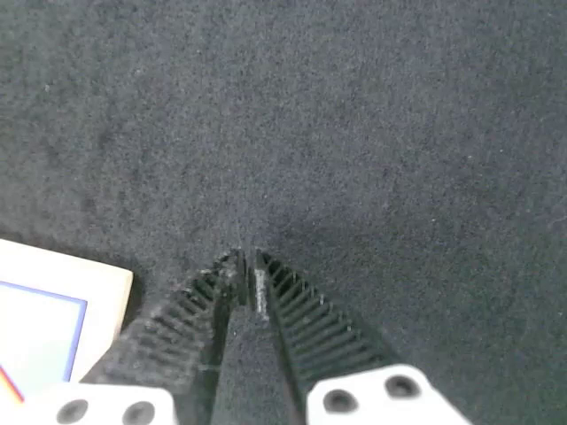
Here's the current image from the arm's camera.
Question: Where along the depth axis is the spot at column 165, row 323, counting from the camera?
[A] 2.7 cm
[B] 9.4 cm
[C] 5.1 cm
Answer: [B] 9.4 cm

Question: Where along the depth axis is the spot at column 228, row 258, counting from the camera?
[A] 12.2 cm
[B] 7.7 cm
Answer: [A] 12.2 cm

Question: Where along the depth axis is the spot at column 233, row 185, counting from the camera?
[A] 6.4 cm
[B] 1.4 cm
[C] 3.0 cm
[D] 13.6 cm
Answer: [D] 13.6 cm

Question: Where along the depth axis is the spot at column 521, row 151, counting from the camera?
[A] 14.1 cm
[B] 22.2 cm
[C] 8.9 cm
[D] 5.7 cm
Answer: [A] 14.1 cm

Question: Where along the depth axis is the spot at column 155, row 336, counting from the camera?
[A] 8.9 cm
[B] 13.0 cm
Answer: [A] 8.9 cm

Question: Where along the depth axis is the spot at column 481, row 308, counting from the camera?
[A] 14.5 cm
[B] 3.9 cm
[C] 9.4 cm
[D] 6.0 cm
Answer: [A] 14.5 cm

